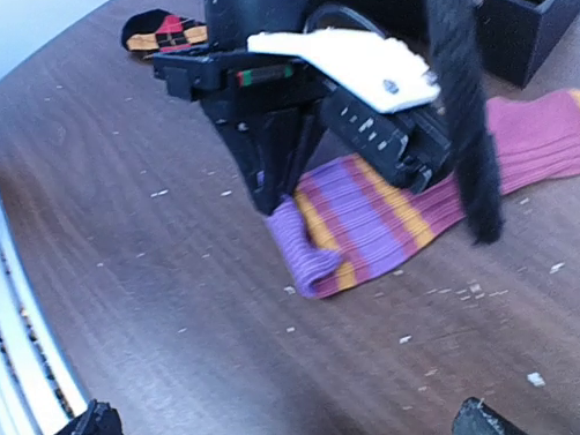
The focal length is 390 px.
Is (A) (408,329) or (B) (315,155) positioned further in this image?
(B) (315,155)

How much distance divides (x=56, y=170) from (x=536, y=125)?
0.410m

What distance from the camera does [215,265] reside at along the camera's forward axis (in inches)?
9.25

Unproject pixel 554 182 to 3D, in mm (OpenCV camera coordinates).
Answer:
(179, -24, 223)

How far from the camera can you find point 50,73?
44.2cm

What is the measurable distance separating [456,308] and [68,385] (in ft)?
0.772

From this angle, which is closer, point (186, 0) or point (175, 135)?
point (175, 135)

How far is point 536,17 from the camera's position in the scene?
0.221 metres

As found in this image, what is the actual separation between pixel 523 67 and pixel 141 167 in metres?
0.318

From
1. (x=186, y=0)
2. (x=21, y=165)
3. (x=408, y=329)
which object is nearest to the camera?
(x=408, y=329)

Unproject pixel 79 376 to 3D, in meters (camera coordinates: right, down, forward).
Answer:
(-0.131, 0.100, 0.206)

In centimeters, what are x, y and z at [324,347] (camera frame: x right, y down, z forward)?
(1.8, 6.8, 19.7)

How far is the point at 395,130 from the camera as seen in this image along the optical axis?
128 mm

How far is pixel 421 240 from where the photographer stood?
0.714 feet

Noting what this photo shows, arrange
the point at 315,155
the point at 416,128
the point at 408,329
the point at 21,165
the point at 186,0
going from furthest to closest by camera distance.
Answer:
the point at 186,0, the point at 21,165, the point at 315,155, the point at 408,329, the point at 416,128

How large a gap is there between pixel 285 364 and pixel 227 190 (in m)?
0.125

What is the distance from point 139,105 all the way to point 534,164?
0.339m

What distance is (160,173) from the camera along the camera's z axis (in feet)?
0.943

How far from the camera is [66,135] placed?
1.136 ft

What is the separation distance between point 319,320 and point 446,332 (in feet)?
0.225

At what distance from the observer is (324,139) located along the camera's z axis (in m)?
0.276

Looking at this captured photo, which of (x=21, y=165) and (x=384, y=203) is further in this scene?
(x=21, y=165)

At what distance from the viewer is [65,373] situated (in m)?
0.208
